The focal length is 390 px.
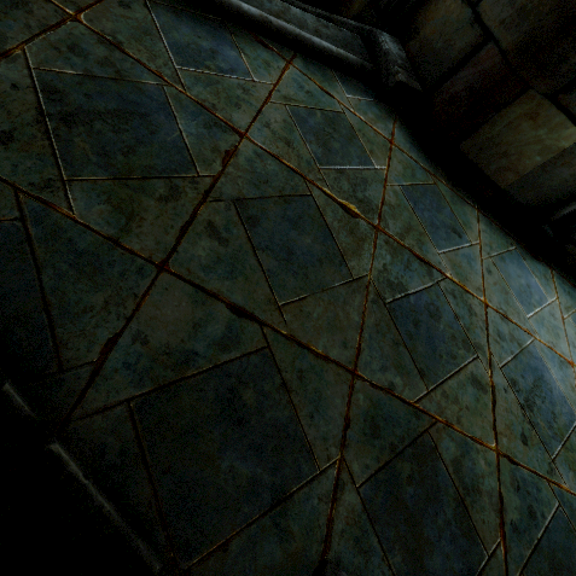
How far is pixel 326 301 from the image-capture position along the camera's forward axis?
1.84 m

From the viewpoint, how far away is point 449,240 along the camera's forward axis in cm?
266

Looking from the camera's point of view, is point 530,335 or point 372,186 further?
point 530,335

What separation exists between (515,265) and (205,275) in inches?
102

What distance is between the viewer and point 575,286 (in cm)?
347

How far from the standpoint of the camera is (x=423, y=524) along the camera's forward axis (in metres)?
1.64

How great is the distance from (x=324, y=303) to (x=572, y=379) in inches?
84.1

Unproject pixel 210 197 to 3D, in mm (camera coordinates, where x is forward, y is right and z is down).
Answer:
(1730, -350, -417)

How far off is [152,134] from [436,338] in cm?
179

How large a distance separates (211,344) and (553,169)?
282cm

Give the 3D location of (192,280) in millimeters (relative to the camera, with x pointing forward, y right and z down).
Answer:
(1526, -372, -35)

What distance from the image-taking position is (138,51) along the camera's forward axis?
185cm

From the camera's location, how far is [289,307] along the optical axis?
1717mm

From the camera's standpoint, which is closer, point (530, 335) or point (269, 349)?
point (269, 349)

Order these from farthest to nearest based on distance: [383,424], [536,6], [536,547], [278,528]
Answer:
[536,6], [536,547], [383,424], [278,528]

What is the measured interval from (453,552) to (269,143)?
2.07 meters

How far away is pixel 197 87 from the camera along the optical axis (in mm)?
1965

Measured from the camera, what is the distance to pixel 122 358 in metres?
1.29

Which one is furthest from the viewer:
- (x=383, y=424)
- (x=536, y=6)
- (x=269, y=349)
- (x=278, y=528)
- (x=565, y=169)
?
(x=565, y=169)

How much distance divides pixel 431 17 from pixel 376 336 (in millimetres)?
2697

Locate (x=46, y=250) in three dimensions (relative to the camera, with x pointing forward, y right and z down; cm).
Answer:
(129, -80, -13)

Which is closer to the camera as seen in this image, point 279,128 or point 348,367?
point 348,367

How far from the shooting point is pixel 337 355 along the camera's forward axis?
175 cm
